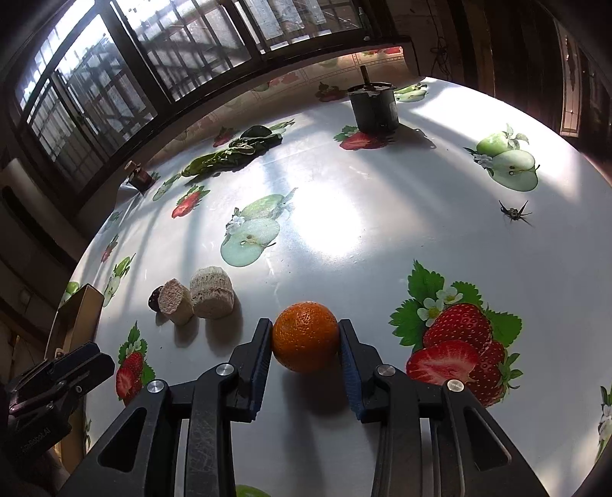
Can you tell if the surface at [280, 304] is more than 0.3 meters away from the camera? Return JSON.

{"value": false}

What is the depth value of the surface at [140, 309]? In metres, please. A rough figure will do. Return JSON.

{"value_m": 0.21}

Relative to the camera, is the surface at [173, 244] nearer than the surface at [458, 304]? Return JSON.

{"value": false}

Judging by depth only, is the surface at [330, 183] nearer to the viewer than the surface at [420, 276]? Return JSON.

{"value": false}

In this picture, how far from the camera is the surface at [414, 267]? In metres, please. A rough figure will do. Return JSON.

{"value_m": 0.13}

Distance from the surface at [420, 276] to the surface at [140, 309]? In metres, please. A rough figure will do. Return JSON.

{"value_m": 0.27}

